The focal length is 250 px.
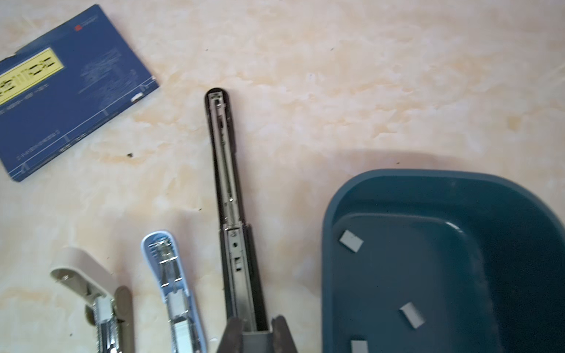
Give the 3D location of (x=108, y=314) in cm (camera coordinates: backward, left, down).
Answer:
(-18.5, 14.6, 10.8)

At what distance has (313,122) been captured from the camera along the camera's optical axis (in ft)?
0.943

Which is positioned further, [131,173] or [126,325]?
[131,173]

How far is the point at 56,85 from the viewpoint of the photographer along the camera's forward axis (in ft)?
0.878

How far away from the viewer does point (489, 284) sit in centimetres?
23.1

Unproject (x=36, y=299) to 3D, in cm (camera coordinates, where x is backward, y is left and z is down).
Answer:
(-20.1, 23.3, 10.9)

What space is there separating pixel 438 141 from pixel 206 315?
0.945 feet

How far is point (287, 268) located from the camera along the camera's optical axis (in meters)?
0.227

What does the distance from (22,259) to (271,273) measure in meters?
0.248

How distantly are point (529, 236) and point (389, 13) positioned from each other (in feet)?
0.946

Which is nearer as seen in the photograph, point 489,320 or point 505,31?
point 489,320

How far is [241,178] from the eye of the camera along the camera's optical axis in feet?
0.843

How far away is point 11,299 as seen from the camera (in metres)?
0.199

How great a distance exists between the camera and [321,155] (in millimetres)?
273

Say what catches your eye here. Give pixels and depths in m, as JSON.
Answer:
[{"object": "long black stapler", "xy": [232, 198], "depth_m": 0.220}, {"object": "beige stapler", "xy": [102, 313], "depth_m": 0.184}, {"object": "blue tray", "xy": [400, 182], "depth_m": 0.205}, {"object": "blue book", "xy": [57, 95], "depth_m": 0.264}, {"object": "light blue stapler", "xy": [177, 301], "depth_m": 0.197}]

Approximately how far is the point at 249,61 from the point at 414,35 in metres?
0.210

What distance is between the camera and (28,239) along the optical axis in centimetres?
22.0

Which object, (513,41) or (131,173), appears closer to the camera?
(131,173)
